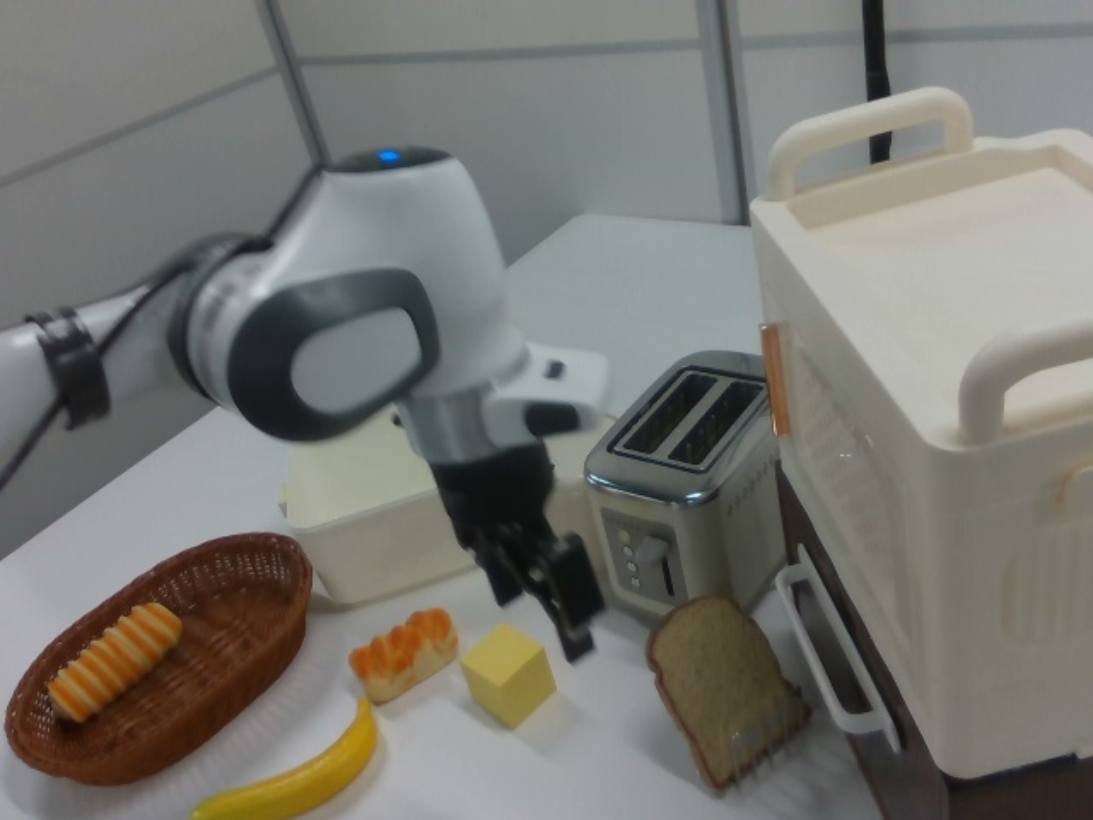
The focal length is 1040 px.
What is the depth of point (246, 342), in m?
0.509
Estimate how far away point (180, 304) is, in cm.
57.0
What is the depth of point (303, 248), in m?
0.528
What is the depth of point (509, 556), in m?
0.664
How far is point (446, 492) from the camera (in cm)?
64.4
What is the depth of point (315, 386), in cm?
51.9
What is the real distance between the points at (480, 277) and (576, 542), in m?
0.175
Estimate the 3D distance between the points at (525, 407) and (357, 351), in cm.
11.3
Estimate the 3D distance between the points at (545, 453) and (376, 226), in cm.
19.2
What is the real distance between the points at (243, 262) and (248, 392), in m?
0.081
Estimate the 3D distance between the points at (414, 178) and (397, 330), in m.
0.080
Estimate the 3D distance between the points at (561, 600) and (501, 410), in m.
0.129
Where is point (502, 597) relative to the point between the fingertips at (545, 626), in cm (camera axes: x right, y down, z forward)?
-3.1, -1.5, 2.8
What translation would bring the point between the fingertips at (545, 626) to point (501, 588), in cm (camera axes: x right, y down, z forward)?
-3.2, -2.2, 2.5
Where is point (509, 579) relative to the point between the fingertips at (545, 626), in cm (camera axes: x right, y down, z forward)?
-2.6, -2.8, 2.8
